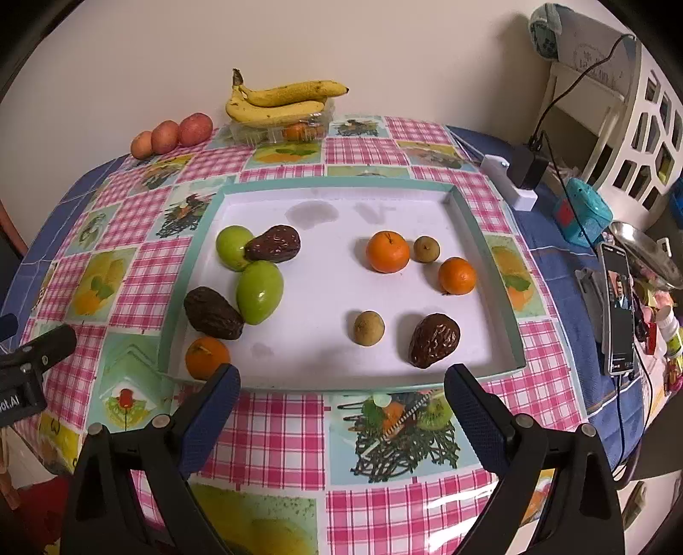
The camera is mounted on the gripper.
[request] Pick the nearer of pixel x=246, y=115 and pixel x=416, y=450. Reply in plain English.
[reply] Pretty sure it's pixel x=416, y=450.
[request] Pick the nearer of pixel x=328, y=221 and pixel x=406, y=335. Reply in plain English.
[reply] Pretty sure it's pixel x=406, y=335.
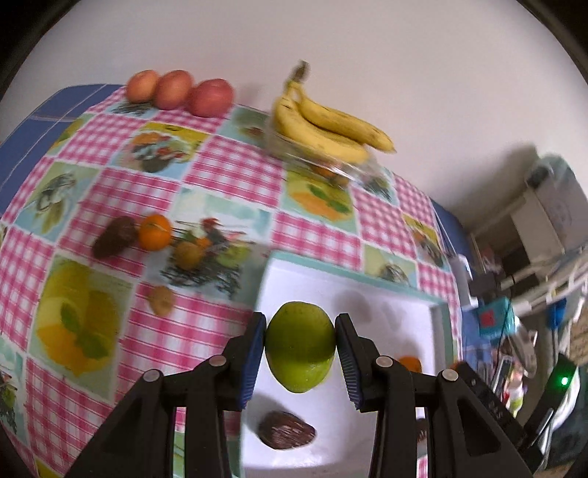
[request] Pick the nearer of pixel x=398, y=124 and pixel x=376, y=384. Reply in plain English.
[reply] Pretty sure it's pixel x=376, y=384.
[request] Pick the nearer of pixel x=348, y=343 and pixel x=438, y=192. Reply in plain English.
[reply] Pretty sure it's pixel x=348, y=343.
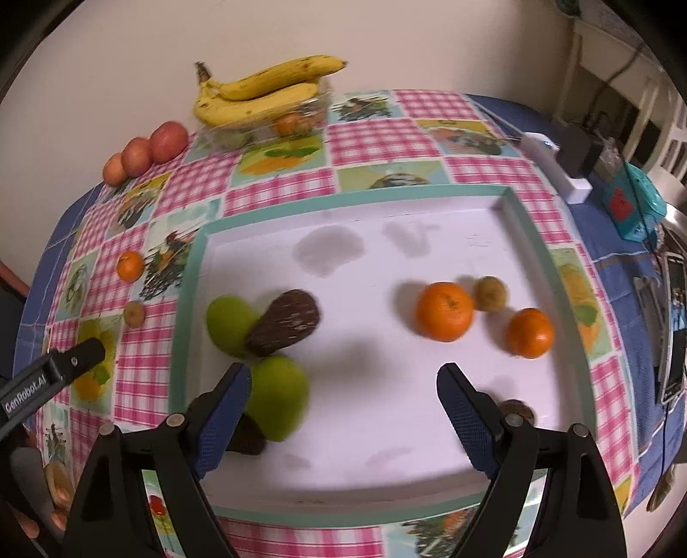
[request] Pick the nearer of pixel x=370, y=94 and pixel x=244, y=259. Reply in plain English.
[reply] Pretty sure it's pixel x=244, y=259.
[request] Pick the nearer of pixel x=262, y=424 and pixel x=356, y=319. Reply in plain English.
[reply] Pretty sure it's pixel x=262, y=424.
